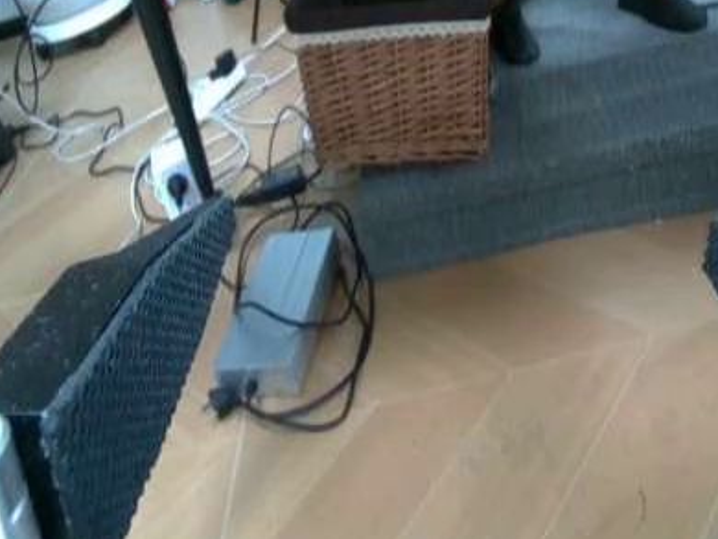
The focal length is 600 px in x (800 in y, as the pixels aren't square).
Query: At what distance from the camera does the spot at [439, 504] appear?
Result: 72.2 cm
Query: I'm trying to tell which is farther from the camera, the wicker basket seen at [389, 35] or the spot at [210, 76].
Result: the spot at [210, 76]
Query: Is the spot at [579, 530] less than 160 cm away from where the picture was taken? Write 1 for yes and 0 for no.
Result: 1
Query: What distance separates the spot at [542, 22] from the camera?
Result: 120.5 cm
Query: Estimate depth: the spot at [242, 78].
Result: 172.4 cm
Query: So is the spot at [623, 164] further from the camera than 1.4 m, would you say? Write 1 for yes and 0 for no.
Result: 0
